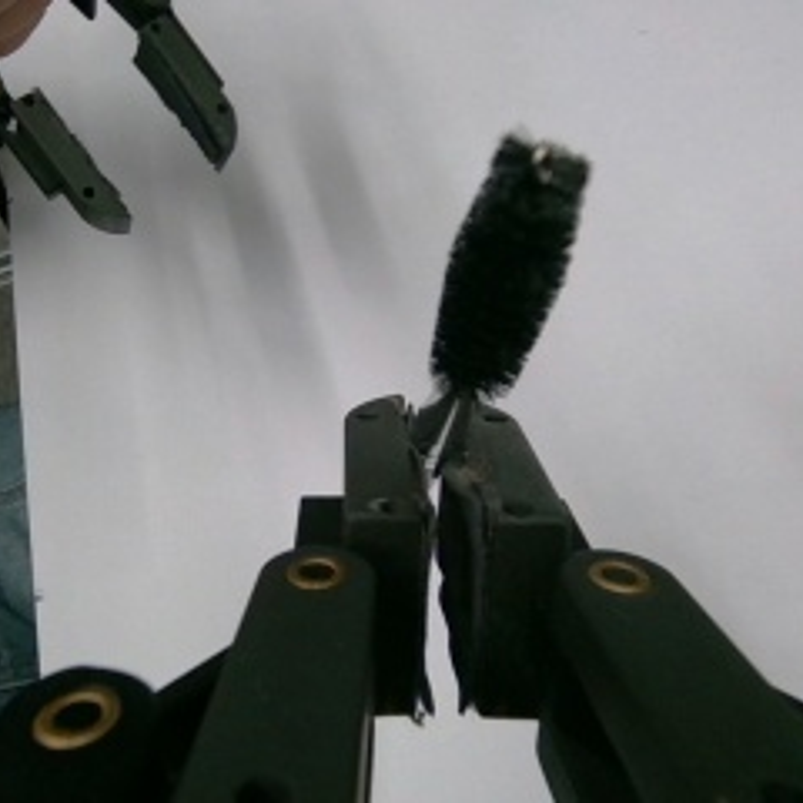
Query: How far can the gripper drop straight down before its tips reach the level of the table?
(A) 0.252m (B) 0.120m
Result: (B)
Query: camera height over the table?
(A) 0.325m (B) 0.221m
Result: (B)
